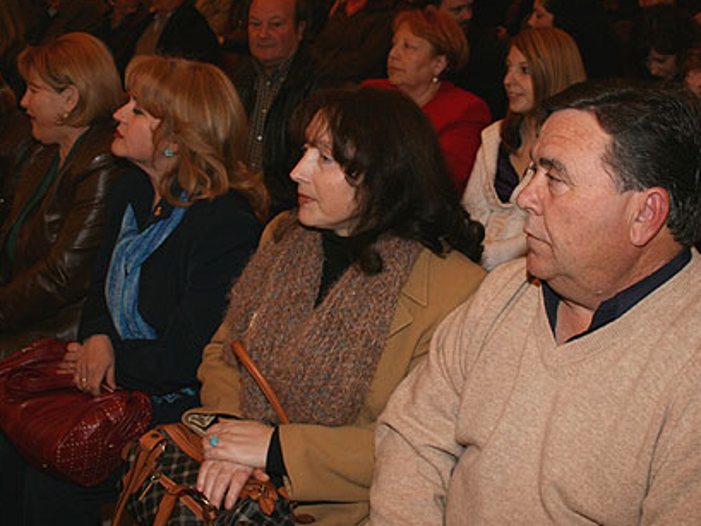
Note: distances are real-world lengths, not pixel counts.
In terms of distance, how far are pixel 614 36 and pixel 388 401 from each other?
3128 mm

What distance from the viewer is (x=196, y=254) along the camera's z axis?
237cm

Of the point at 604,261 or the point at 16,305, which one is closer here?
the point at 604,261

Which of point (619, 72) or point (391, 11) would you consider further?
point (391, 11)

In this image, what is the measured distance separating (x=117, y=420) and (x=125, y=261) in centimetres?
51

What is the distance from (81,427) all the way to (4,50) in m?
3.64

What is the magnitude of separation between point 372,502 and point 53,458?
2.89ft

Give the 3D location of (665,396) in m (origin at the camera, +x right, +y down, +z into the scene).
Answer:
(0.49, 0.21, 1.38)

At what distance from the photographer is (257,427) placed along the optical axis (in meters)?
1.86

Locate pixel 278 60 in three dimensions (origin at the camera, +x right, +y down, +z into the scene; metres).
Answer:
(-0.34, -0.95, 3.98)

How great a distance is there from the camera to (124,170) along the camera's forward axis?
275 cm

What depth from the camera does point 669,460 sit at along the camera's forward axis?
137 cm

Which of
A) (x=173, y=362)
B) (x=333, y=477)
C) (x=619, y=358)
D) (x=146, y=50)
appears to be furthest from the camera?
(x=146, y=50)

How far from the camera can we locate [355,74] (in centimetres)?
520

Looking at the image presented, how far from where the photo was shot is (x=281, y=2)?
394cm

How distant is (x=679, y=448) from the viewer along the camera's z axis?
4.44 ft

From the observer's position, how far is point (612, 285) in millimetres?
1465

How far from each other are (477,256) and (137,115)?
1.12m

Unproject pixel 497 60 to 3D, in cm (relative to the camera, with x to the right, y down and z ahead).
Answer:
(80, -110, 463)

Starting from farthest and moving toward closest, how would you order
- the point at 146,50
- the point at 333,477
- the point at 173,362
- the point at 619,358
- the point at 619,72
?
the point at 146,50 > the point at 619,72 > the point at 173,362 > the point at 333,477 > the point at 619,358

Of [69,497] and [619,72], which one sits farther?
[619,72]

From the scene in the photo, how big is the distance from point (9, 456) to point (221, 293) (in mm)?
768

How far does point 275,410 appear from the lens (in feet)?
6.43
